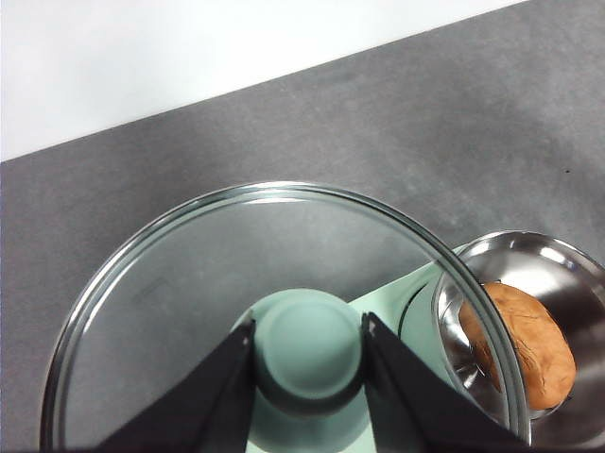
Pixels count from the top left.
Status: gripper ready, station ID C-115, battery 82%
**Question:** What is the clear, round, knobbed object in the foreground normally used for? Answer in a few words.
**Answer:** covering a pot or pan

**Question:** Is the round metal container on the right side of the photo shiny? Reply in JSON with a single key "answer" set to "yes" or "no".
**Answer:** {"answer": "yes"}

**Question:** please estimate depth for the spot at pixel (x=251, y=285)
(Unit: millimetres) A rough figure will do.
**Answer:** Approx. 435 millimeters.

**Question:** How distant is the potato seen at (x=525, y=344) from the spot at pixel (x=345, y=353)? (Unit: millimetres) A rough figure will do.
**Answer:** Approx. 244 millimeters.

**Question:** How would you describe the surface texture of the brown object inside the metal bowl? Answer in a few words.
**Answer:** rough and bumpy

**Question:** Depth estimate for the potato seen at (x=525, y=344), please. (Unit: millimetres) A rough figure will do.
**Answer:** Approx. 299 millimeters.

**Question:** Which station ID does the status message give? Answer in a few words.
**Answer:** C-115

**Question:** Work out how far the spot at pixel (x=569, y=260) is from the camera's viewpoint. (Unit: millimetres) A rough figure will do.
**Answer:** Approx. 336 millimeters.

